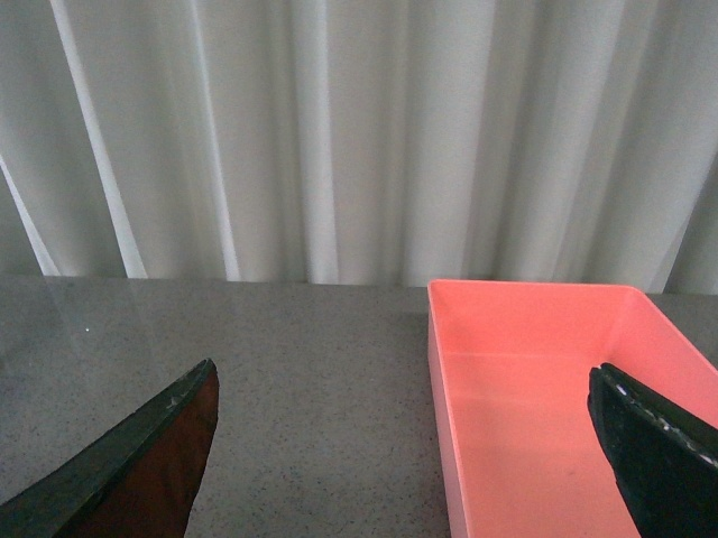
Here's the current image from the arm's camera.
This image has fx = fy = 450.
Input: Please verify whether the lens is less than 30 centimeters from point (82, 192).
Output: Nope.
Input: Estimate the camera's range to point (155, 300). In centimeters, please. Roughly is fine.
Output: Estimated at 67 centimeters.
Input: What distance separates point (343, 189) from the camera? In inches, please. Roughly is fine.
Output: Approximately 25 inches.
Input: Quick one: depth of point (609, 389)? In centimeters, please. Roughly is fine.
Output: It's 9 centimeters away.
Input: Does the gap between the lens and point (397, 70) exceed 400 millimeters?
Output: Yep.
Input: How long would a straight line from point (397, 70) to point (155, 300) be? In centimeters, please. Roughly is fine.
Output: Estimated: 48 centimeters.
